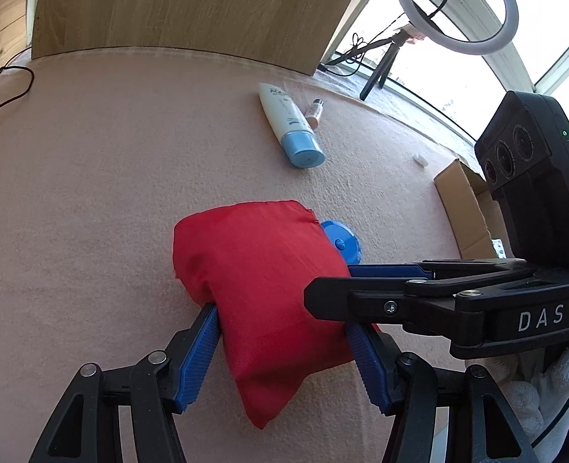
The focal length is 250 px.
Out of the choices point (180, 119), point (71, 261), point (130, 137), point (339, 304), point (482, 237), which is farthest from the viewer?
point (482, 237)

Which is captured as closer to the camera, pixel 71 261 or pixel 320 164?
pixel 71 261

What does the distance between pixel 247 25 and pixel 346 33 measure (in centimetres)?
24.2

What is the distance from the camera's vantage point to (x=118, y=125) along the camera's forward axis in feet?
0.652

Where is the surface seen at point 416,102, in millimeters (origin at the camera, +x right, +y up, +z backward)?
(419, 415, -648)

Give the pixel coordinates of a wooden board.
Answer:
(185, 6)

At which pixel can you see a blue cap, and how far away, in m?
(304, 149), 0.240 m

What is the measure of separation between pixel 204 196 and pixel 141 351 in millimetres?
131

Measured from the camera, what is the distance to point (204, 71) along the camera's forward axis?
0.297 meters

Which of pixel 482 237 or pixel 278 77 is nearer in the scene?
pixel 482 237

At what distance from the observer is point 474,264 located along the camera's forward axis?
0.133 meters

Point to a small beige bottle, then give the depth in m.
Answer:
(315, 114), 0.301 m

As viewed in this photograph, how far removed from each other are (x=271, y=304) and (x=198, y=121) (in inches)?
8.62

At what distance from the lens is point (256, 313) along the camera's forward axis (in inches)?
4.11

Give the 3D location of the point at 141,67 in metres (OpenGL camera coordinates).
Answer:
(-0.198, 0.231, -0.255)

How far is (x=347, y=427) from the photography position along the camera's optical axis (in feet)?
0.497

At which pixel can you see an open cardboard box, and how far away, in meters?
[468, 207], 0.327 meters

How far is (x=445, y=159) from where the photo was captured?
0.518 metres

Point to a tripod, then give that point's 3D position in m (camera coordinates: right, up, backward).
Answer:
(390, 56), at (0.223, 0.373, -0.405)

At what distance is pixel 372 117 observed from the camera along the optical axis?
423 mm

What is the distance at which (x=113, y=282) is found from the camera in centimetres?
14.0

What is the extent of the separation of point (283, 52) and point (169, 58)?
19.6 centimetres

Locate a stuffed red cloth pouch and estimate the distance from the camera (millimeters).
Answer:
(259, 256), 119 millimeters
